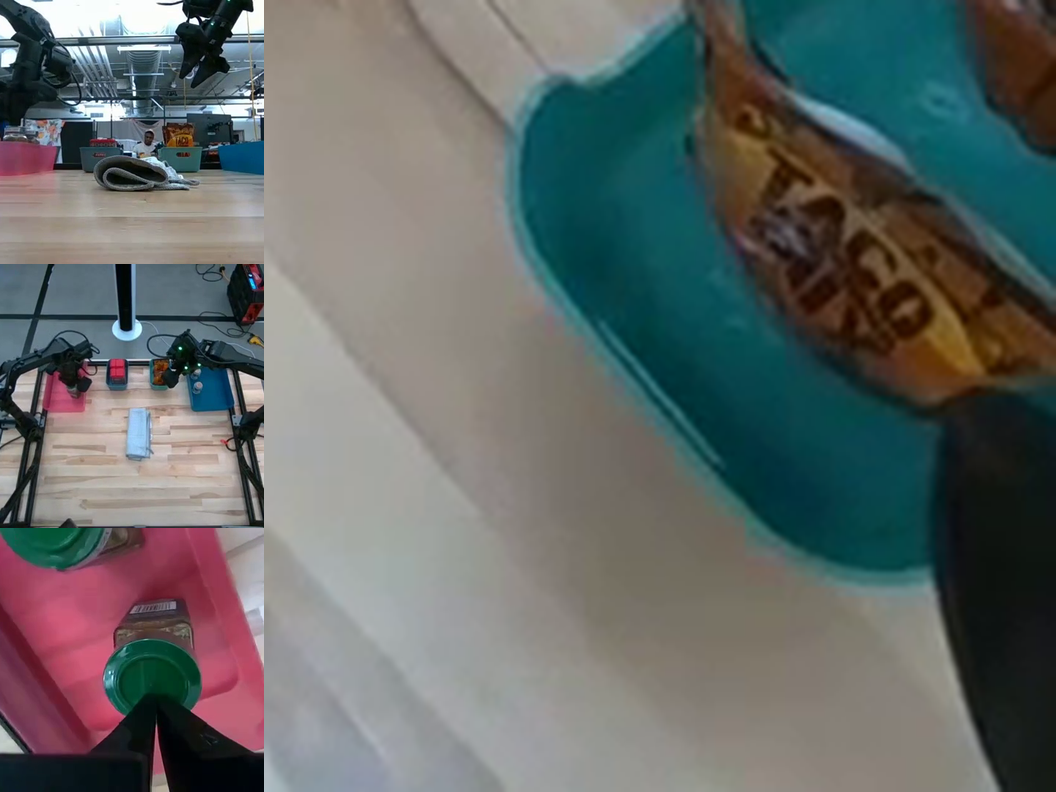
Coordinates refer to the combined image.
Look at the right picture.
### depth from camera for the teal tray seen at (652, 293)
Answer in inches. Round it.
13in.

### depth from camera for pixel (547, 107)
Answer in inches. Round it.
11in.

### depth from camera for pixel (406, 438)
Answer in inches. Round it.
13in.

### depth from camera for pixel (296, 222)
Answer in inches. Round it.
13in.

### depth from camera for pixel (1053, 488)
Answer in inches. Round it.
4in.

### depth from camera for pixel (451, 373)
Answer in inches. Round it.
13in.

